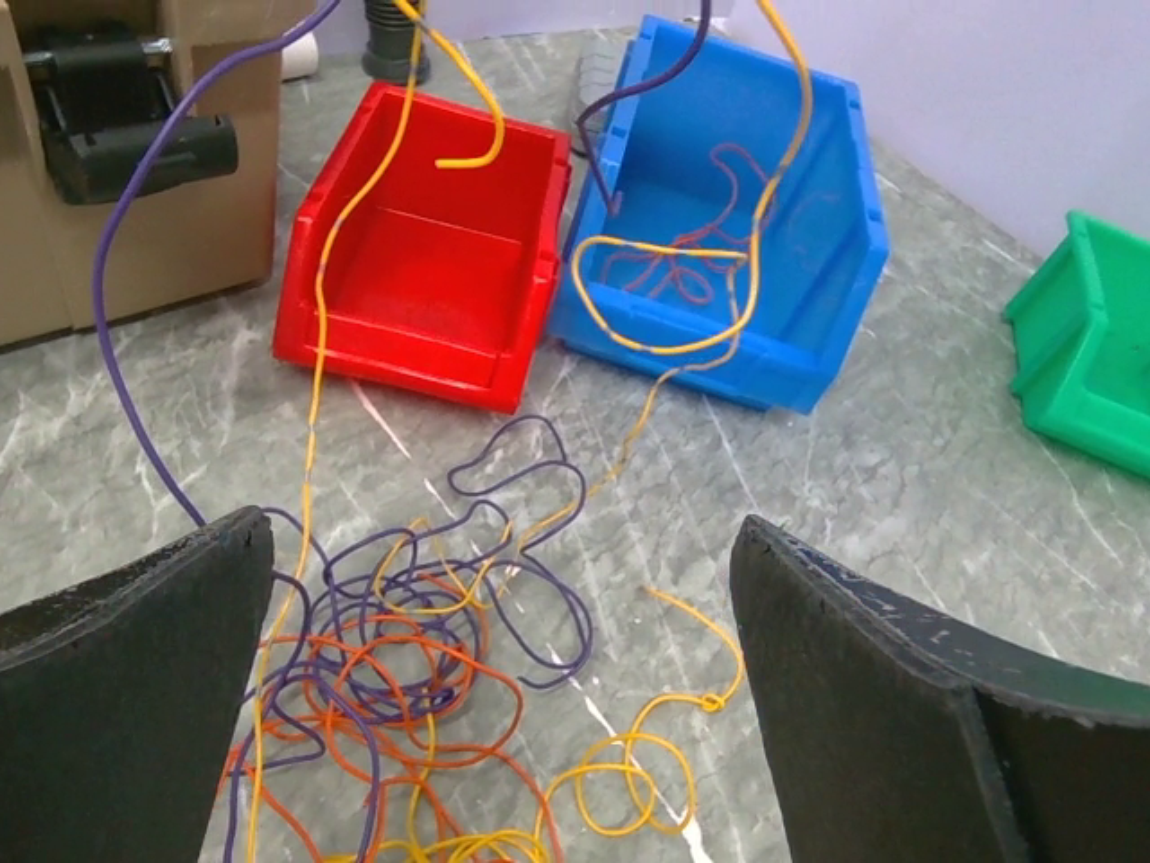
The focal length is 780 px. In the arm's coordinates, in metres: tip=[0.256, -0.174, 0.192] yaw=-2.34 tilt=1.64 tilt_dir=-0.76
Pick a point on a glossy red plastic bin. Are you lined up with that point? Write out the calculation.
Glossy red plastic bin: pixel (442, 259)
Spot straight below the gripper: (409, 817)
Gap right in the image ≈ -0.017 m (as if seen from straight overhead; perspective puts the point's pixel right of the landing spot)
Gap up in the image ≈ 0.315 m
Image right, in the arm's axes = (cos(yaw), sin(yaw)) = (cos(-2.34), sin(-2.34)) = (-0.696, -0.718)
Image up, in the arm's axes = (-sin(yaw), cos(yaw)) = (0.718, -0.696)
Move = gap right × image right + gap up × image up = -0.017 × (-0.696, -0.718) + 0.315 × (0.718, -0.696) = (0.238, -0.207) m
Target = tip + move = (0.256, -0.174) + (0.238, -0.207) = (0.494, -0.381) m
Distance to move = √(0.238² + (-0.207)²) = 0.315 m
Lined up (within 0.02 m)? 0.315 ≥ 0.02, so no
